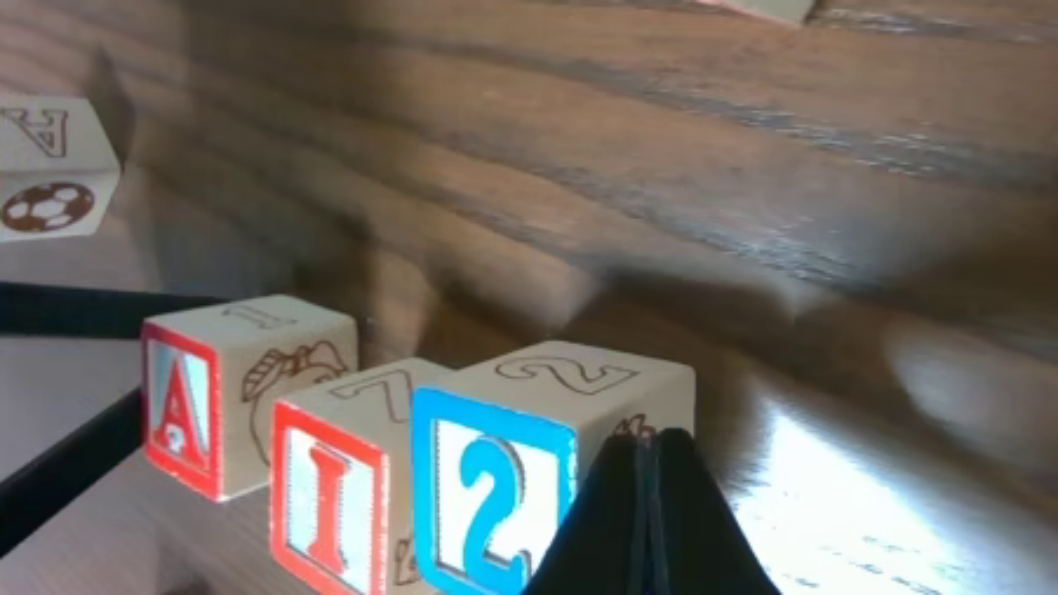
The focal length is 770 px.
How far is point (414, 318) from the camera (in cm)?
15.1
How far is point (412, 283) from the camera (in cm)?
15.1
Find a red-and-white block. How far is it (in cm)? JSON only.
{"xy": [344, 523], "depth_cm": 11.8}
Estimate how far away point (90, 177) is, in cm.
20.9
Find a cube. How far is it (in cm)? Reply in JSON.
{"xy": [233, 353], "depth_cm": 14.0}
